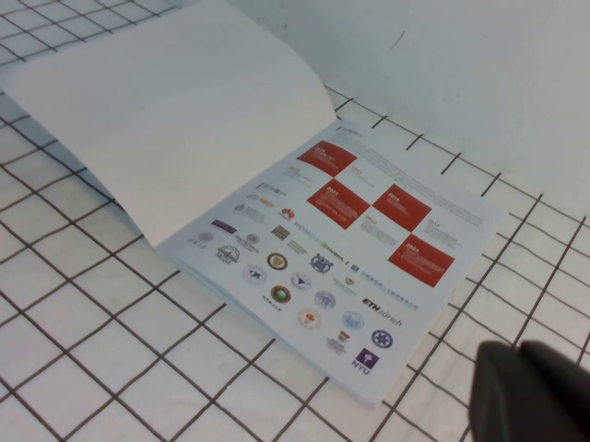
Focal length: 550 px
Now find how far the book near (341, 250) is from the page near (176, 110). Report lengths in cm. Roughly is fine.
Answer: 20
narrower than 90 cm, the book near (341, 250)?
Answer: Yes
